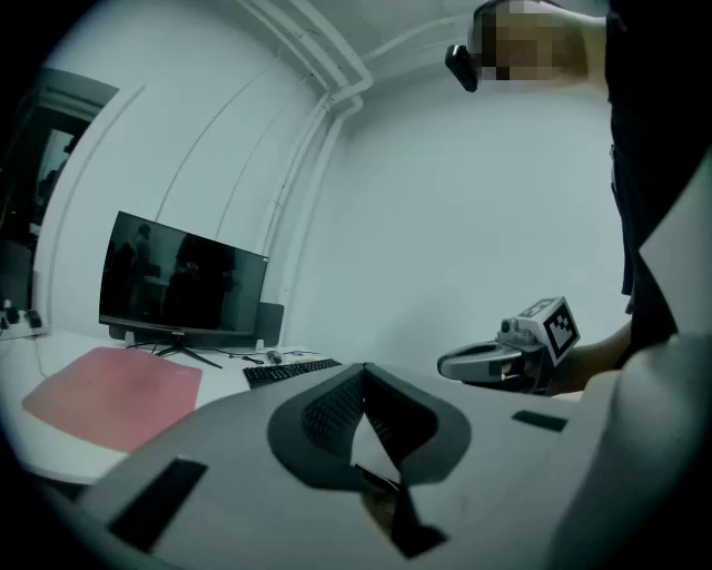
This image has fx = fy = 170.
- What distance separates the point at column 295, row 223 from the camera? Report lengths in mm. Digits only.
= 1012
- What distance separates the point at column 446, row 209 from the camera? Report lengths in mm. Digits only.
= 792
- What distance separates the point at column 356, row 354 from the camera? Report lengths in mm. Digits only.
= 889
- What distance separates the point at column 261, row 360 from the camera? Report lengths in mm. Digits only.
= 673
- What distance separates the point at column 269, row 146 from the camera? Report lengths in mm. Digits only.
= 805
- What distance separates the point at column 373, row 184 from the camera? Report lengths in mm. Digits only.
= 1083
